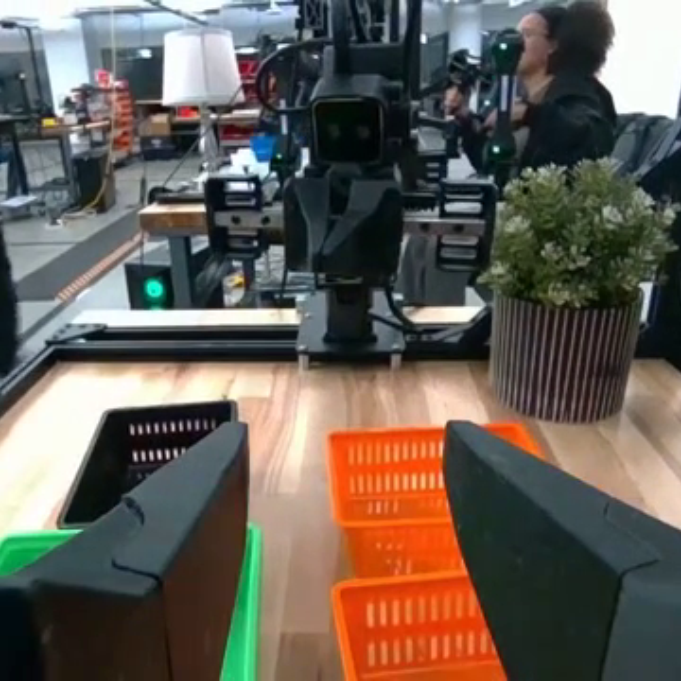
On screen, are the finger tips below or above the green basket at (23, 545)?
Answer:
The finger tips appear above the green basket at (23, 545) in the image.
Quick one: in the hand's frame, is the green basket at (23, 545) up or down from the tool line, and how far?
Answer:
Move the gripper 0.186 m down.
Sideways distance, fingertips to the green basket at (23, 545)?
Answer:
For the green basket at (23, 545): 0.179 m left.
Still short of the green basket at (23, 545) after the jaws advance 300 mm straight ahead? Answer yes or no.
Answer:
no
